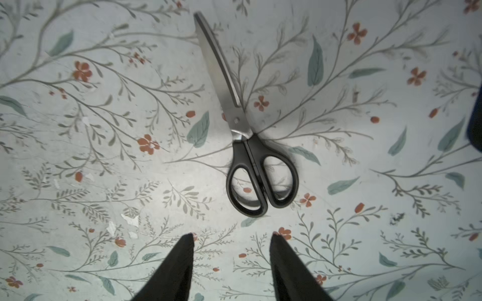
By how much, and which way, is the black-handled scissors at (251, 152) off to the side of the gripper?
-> Right: 1.6 cm.
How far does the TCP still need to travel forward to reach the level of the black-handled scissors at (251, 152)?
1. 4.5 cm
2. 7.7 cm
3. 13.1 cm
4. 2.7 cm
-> 2.
